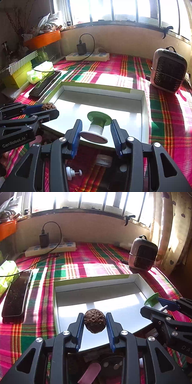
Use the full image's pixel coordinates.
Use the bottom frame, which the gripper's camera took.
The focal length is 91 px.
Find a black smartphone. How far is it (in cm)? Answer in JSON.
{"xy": [16, 295], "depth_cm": 16.7}
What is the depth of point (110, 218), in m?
0.407
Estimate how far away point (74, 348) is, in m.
0.064
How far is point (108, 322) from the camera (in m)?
0.099
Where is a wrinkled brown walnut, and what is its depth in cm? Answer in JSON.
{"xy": [94, 323], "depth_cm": 10.0}
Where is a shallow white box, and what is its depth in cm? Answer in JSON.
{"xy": [94, 289], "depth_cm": 23.1}
